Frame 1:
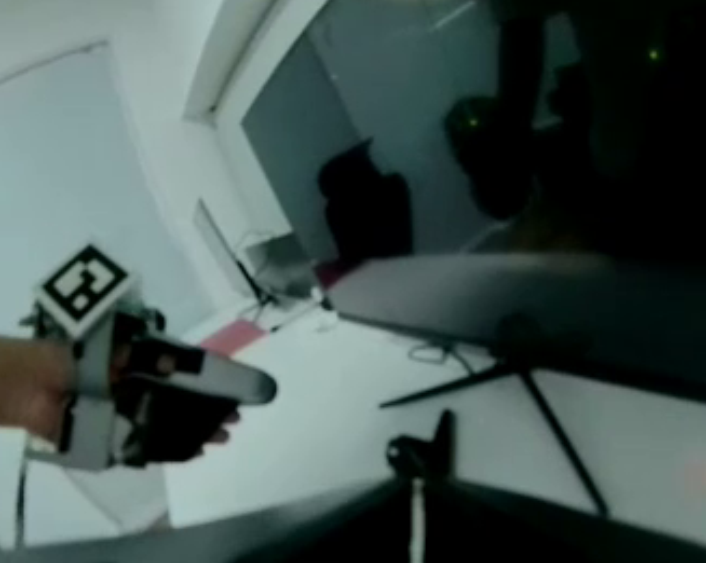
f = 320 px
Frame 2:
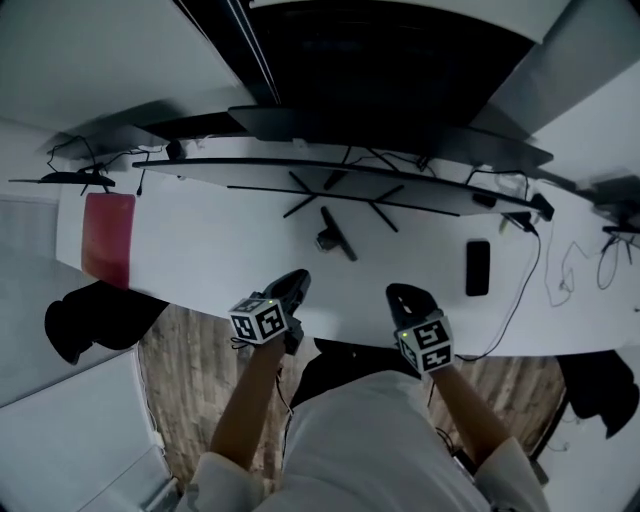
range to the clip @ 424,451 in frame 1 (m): 0.323
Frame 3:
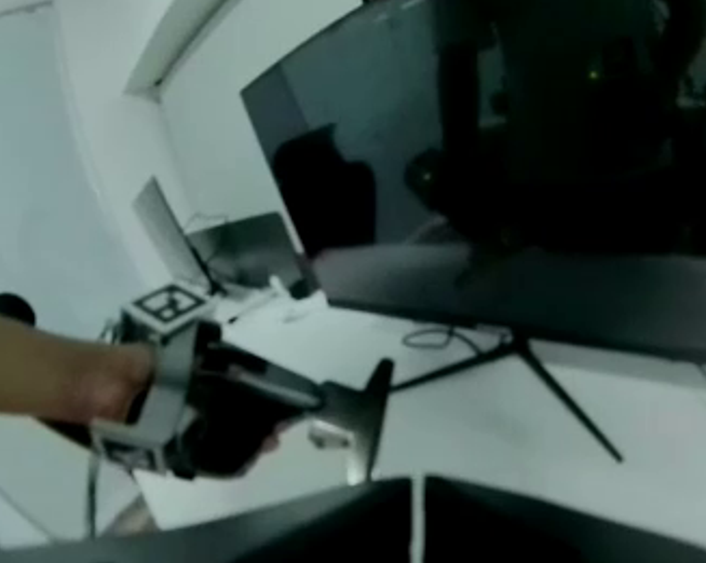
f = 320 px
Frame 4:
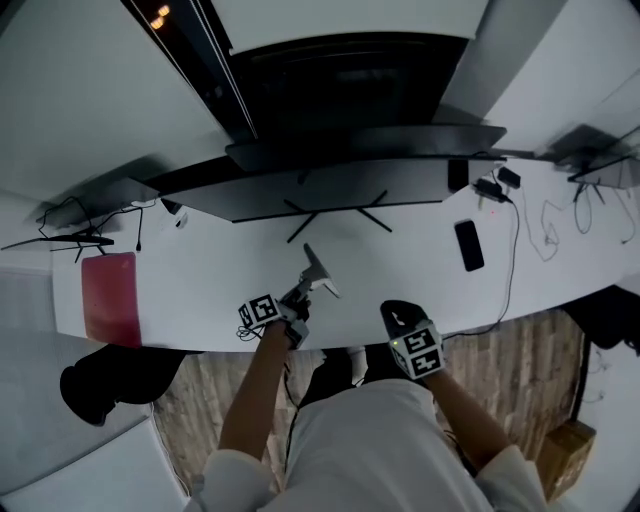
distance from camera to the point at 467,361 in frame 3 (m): 0.443
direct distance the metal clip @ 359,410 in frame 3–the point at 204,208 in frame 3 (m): 1.577
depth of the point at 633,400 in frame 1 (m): 0.261
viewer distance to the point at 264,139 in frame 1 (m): 0.448
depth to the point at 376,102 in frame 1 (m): 0.258
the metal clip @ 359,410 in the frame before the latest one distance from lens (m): 0.285
